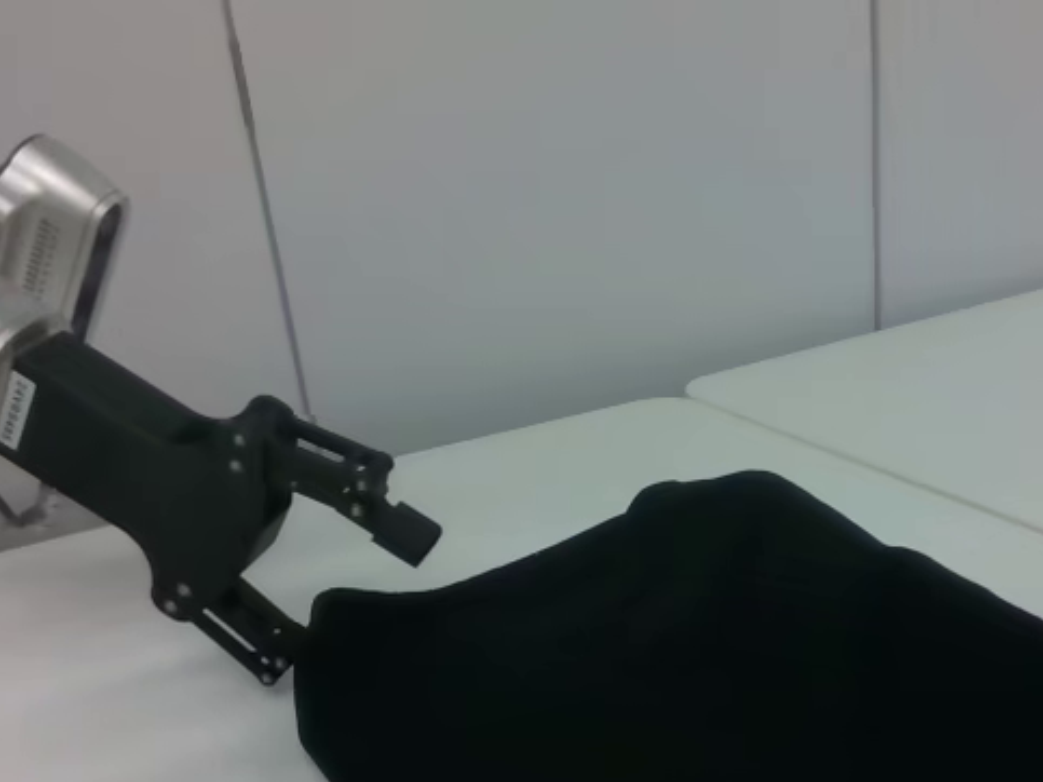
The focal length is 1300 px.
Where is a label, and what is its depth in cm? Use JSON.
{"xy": [16, 405], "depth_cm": 44.1}
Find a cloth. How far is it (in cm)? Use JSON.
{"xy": [718, 767], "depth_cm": 39.6}
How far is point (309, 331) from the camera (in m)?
0.745
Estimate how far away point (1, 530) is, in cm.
70.9
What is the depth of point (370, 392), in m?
0.771
